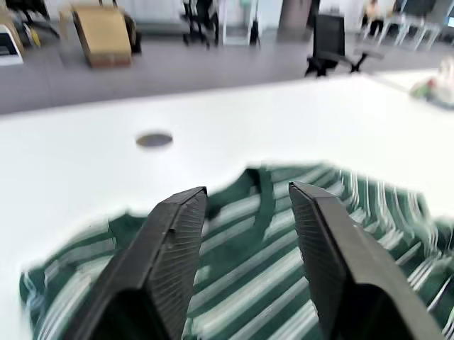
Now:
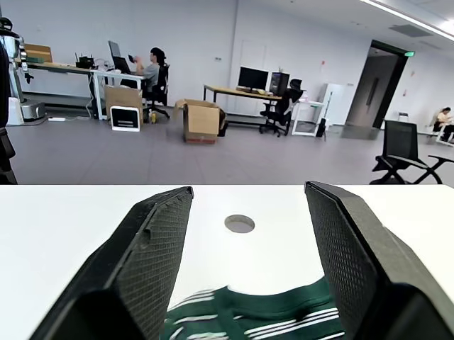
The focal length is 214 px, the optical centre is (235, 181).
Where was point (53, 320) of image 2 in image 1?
on the gripper
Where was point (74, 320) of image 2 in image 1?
on the gripper
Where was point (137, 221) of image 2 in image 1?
on the gripper
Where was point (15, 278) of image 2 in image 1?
out of view
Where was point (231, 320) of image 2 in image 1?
hidden
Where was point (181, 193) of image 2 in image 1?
on the gripper
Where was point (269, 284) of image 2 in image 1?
hidden
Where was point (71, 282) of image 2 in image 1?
on the gripper
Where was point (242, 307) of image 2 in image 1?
hidden
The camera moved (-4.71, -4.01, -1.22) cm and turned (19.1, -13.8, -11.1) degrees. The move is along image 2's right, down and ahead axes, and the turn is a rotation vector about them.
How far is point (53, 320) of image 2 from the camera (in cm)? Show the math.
In image 1: it moves with the camera, so can't triangulate
Depth: about 4.3 cm
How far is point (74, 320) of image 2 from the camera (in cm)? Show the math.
In image 1: it moves with the camera, so can't triangulate
Depth: about 4.6 cm
